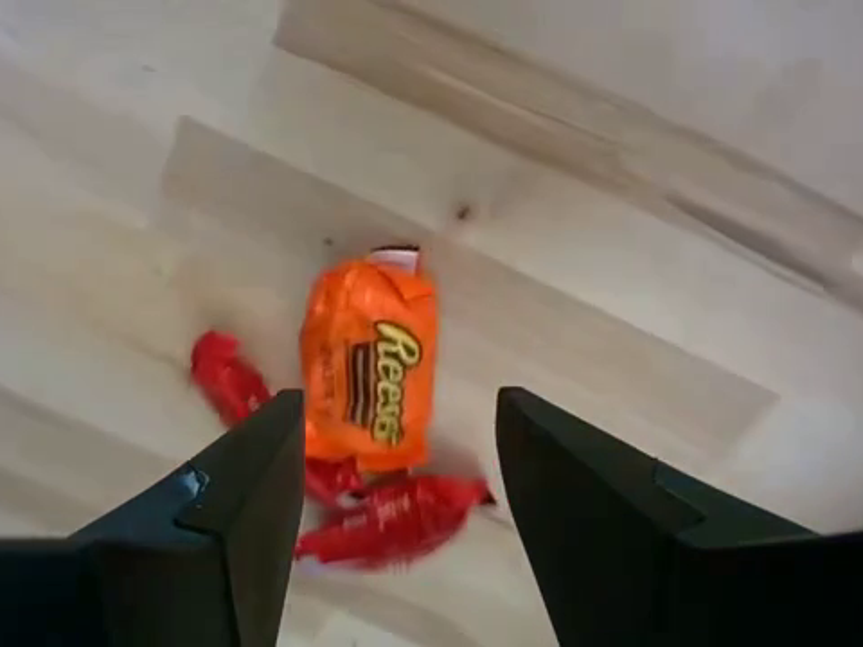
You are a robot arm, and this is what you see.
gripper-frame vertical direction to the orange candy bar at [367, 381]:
down
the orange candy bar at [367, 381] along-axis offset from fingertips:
7.5 centimetres
